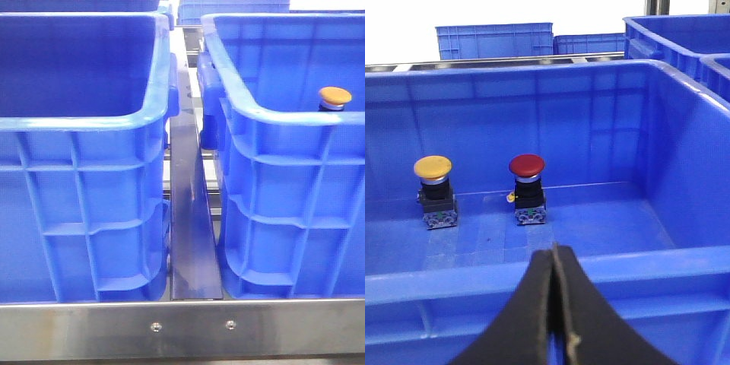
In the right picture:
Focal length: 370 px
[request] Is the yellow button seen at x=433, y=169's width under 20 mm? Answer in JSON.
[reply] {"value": false}
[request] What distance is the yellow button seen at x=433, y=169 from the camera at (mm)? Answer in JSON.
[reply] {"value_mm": 381}
